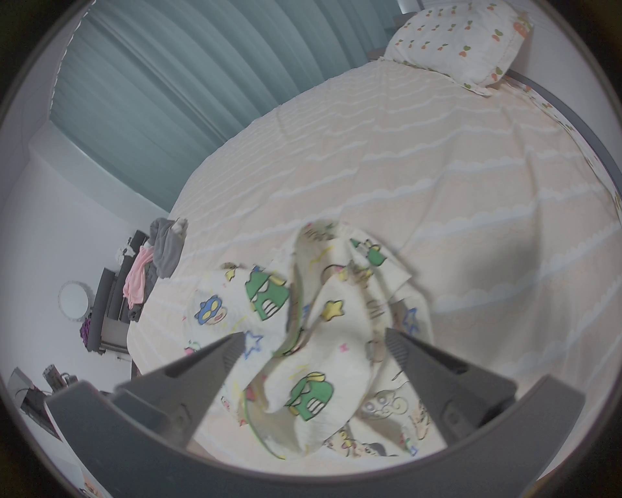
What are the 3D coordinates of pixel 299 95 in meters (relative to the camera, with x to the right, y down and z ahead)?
(-0.064, -0.873, 0.743)

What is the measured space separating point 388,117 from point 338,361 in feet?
1.353

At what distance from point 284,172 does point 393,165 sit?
22.8 centimetres

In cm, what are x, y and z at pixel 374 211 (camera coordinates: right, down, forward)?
(8.0, -4.8, 20.2)

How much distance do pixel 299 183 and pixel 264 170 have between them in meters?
0.174

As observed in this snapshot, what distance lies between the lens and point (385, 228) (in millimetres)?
185

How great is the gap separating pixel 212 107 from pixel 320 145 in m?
1.387

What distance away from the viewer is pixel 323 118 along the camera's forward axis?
408mm

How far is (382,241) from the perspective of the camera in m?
0.180

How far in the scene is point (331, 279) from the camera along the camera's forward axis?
0.462 ft

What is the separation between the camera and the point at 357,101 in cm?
36.9

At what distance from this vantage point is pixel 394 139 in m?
0.237

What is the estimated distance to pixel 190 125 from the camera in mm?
1065

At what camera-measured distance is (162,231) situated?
0.552m

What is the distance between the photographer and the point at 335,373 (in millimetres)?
109

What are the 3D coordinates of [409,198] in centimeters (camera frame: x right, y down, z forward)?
(12.3, -6.3, 18.4)

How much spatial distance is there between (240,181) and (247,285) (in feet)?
1.383

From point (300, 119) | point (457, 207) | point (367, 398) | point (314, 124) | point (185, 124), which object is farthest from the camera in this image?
point (185, 124)

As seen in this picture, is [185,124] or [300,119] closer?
[300,119]

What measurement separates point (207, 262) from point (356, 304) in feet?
1.189

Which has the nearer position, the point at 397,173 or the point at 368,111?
the point at 397,173

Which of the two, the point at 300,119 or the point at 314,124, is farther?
the point at 300,119

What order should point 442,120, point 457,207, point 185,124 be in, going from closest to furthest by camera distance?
point 457,207, point 442,120, point 185,124
